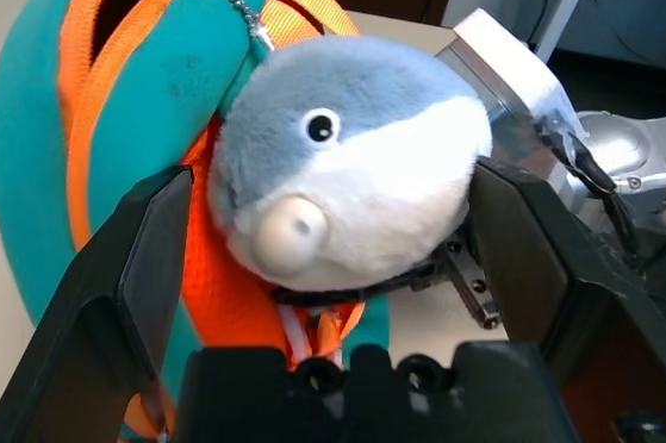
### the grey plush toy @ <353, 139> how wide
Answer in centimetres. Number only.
6.6

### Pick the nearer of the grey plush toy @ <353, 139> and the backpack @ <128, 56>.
grey plush toy

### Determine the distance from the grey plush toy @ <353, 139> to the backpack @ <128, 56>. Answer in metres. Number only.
0.070

